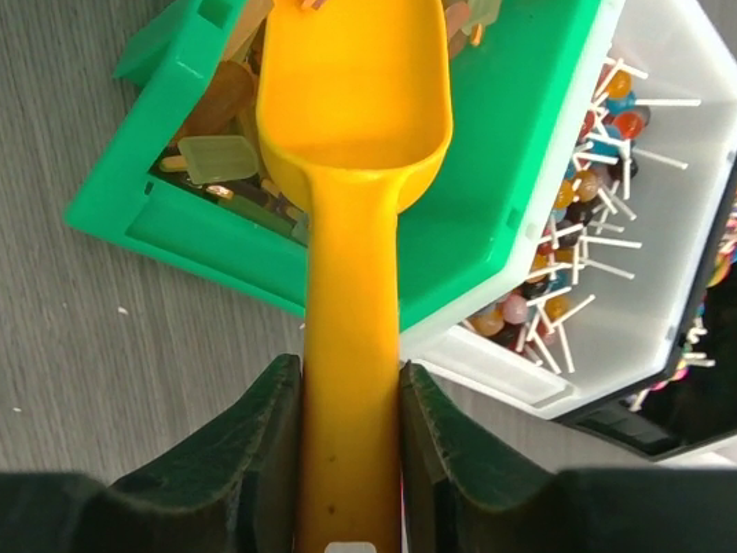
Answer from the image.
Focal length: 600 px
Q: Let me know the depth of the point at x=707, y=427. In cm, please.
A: about 33.5 centimetres
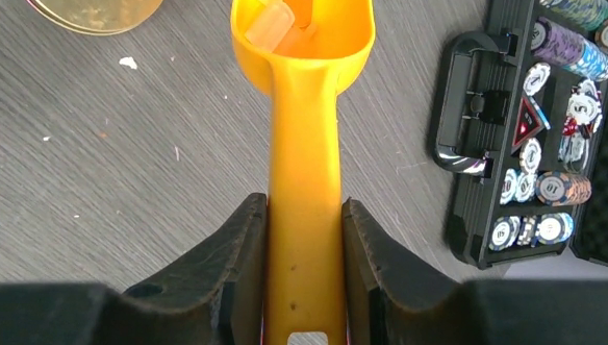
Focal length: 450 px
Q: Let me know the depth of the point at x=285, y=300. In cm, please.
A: about 11.5 centimetres
